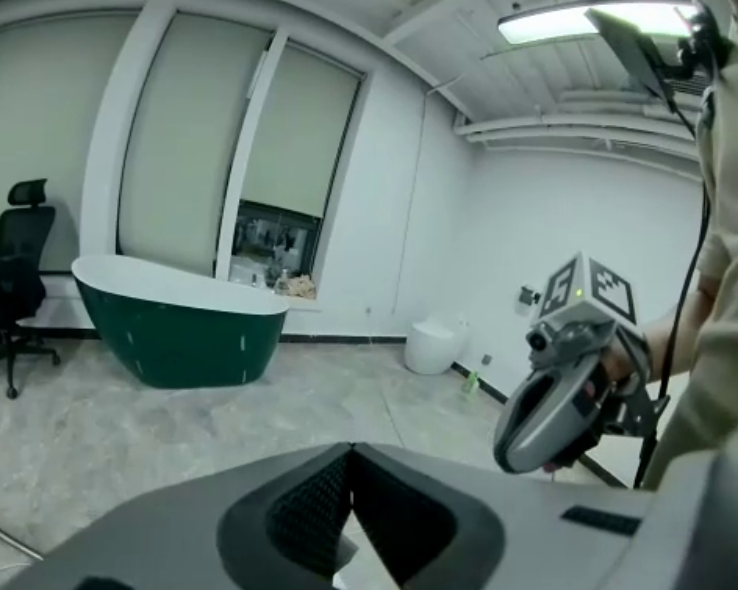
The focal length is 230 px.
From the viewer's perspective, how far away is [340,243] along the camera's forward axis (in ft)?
6.776

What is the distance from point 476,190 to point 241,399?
3.010 meters

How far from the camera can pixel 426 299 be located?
280.3 cm

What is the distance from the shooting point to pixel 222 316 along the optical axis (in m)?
1.047

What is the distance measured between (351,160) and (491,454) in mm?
2466

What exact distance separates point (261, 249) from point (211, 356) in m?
1.091

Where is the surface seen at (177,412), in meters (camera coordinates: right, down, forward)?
(-0.989, 0.581, 0.897)

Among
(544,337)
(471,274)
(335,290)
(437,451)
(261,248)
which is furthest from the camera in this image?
(471,274)

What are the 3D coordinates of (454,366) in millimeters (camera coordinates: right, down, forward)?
(974, 791, 2532)

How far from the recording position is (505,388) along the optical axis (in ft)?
6.625

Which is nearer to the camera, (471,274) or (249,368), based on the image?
(249,368)

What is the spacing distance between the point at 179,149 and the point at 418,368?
269.7cm

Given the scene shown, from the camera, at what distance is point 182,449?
71.8 cm

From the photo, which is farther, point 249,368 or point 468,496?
point 249,368

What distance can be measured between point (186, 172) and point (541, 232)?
2.975 m

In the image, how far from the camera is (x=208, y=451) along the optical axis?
0.773 meters

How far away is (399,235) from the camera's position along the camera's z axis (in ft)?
7.737

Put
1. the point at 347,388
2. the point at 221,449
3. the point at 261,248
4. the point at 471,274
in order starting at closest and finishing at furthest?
the point at 221,449, the point at 347,388, the point at 261,248, the point at 471,274

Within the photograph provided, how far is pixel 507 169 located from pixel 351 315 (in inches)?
89.86

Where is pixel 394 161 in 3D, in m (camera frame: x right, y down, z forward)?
(0.249, -1.232, 2.101)

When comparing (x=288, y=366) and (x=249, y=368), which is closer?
(x=249, y=368)

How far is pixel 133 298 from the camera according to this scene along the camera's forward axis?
764 millimetres

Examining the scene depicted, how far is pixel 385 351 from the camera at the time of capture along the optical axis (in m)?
2.498
